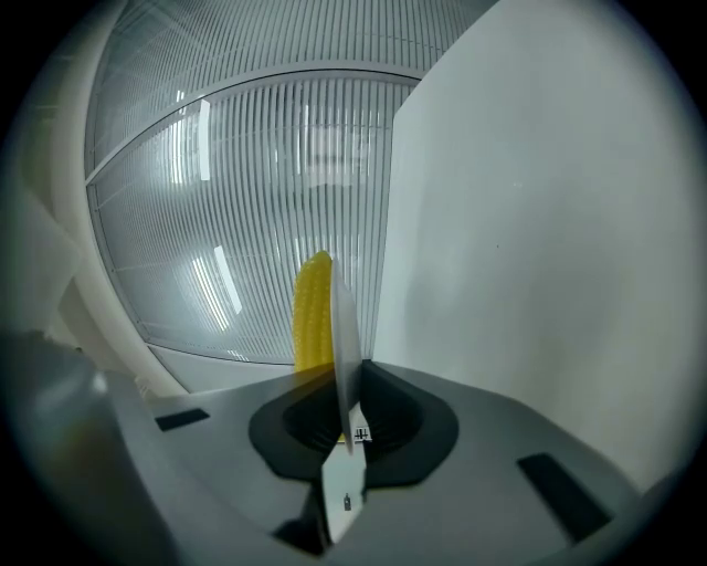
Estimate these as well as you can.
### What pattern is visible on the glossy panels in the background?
The panels have a pattern of narrow, parallel stripes.

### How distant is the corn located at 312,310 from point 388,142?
18.2 inches

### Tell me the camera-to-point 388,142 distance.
13.9 inches

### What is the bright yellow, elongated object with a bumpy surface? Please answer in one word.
Corn

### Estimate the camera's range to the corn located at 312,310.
4.5 inches

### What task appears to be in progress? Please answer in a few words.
Handling an object with a gripper

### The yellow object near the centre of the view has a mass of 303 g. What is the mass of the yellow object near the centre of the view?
The yellow object has a mass of 303 g.

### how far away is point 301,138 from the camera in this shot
13.2 inches

